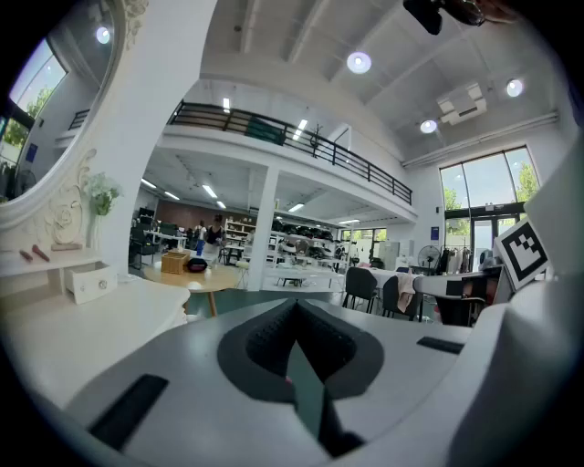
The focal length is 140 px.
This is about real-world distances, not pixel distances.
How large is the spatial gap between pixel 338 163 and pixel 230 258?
4.913m

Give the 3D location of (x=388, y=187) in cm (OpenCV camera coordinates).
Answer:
(317.6, -147.5, 399.5)

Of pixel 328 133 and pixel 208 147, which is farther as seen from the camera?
pixel 328 133

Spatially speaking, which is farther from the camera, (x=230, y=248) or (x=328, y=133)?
(x=230, y=248)

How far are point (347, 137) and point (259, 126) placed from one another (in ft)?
9.156

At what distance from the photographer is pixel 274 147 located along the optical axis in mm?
2435

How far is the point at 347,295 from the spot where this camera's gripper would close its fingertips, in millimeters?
2209

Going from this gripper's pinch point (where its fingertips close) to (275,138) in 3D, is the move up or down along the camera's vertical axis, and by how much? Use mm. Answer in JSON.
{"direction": "up", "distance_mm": 2156}

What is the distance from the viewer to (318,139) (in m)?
3.134

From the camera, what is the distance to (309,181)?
282.3 cm

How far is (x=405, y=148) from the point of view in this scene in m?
4.219

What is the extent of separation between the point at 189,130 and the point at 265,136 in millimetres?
1563

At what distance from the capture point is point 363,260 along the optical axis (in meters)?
5.599

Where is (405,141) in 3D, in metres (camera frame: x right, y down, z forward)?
(4.394, -3.522, 3.949)

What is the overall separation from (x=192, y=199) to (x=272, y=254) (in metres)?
4.666

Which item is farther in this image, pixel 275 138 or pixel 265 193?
pixel 275 138

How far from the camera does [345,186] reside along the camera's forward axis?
307.1 centimetres

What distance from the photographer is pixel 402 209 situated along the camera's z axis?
3.955 metres

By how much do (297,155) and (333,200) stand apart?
1.893m

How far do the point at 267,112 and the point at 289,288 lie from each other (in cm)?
477.3

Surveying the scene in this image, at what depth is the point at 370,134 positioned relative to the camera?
3831mm

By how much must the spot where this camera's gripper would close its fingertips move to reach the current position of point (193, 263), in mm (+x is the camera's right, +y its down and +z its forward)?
(-640, 150, 640)

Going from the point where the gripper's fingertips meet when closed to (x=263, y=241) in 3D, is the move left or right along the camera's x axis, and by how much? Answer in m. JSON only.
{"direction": "left", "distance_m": 0.545}

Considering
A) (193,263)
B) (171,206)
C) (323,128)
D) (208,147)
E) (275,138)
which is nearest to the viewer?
(193,263)

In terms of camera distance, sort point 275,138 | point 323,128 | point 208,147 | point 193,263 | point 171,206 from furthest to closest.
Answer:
point 171,206 → point 323,128 → point 275,138 → point 208,147 → point 193,263

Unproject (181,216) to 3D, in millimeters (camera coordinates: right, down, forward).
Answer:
(-4514, -584, 4612)

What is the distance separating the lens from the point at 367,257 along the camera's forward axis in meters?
5.502
